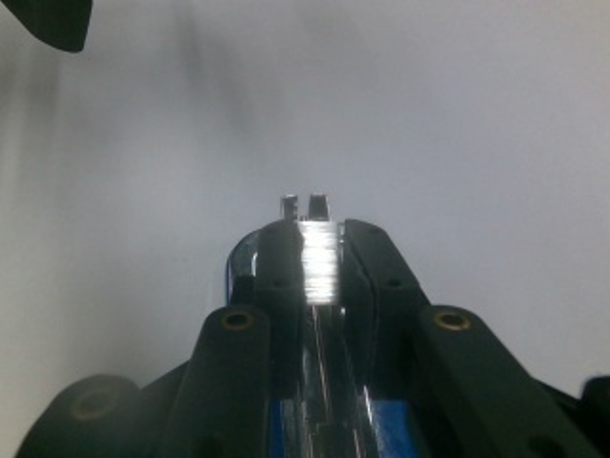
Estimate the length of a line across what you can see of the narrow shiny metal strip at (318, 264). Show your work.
Physical span ≈ 2.0 cm
Edge pixels: (318, 222), (318, 304)
Span in pixels = 304 - 222 = 82 px
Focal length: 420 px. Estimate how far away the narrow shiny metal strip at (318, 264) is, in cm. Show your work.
Distance from the camera = focal length · physical span / span in pixels = 420 · 2.0 / 82 = 10.2 cm
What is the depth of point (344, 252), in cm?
9.5
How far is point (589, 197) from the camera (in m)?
0.172
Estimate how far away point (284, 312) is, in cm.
7.7
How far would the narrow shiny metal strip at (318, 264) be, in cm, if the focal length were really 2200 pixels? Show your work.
Distance from the camera = focal length · physical span / span in pixels = 2200 · 2.0 / 82 = 53.7 cm
